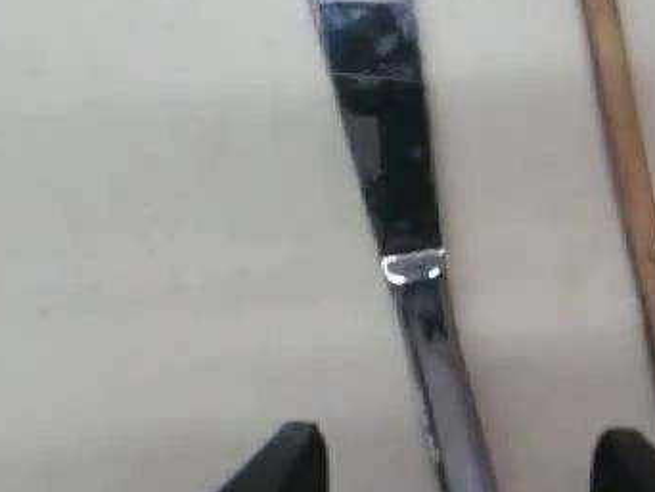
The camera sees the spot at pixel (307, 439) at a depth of 11 centimeters.
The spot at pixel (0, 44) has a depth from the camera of 17 centimeters.
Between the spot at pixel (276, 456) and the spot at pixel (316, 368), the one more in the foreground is the spot at pixel (276, 456).
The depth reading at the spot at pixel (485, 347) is 18 centimeters.
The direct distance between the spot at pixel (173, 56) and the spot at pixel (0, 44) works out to 3 centimeters.
